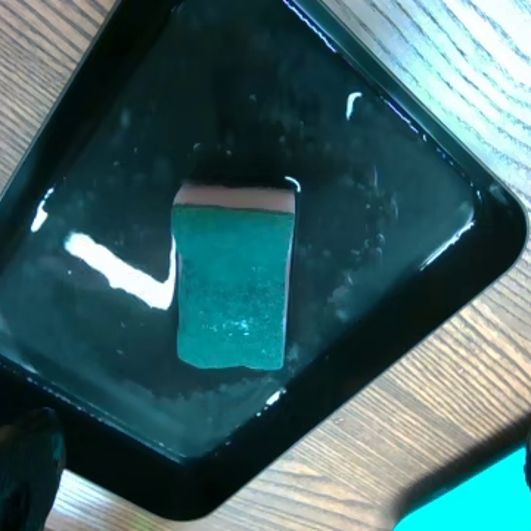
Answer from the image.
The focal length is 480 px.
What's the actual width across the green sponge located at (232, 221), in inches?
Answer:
2 in
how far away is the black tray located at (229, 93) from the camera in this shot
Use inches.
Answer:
8 in
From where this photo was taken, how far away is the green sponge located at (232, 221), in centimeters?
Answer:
21 cm
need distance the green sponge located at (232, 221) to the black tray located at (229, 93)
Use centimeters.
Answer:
6 cm
